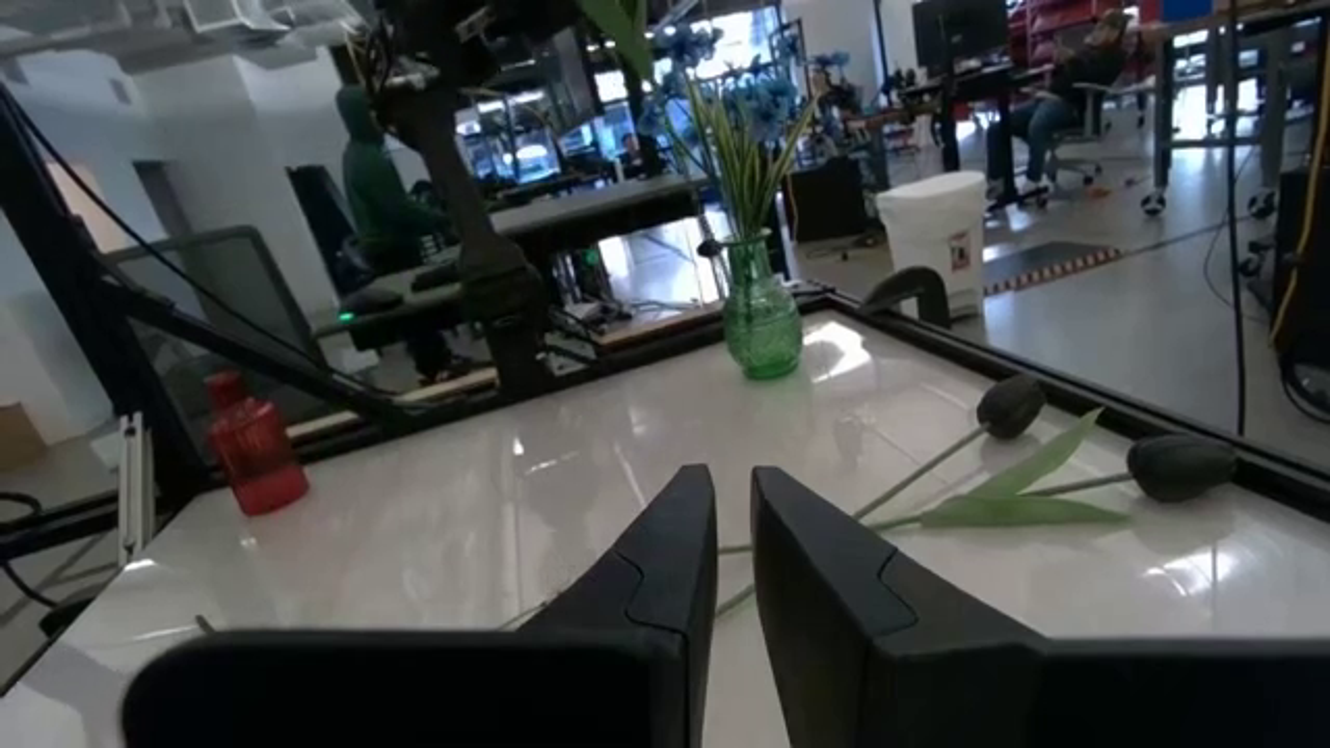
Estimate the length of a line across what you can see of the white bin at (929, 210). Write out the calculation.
Real span ≈ 41.2 cm
Edges: (890, 245), (983, 245)
Apparent span = 983 − 890 = 93 px
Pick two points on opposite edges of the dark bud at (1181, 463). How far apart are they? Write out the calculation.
Real span ≈ 3.5 cm
Edges: (1181, 435), (1181, 501)
Apparent span = 501 − 435 = 66 px
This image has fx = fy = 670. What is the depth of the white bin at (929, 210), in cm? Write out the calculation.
Depth = focal length × real span ÷ apparent span = 670 × 41.2 ÷ 93 = 296.8 cm
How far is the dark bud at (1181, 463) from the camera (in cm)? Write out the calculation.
Depth = focal length × real span ÷ apparent span = 670 × 3.5 ÷ 66 = 35.5 cm
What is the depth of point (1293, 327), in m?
2.04
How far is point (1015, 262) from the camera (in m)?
3.73
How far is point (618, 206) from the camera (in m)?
1.23
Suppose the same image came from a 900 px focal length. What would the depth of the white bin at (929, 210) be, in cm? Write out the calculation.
Depth = focal length × real span ÷ apparent span = 900 × 41.2 ÷ 93 = 398.7 cm
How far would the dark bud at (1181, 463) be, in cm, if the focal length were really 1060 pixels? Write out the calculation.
Depth = focal length × real span ÷ apparent span = 1060 × 3.5 ÷ 66 = 56.2 cm
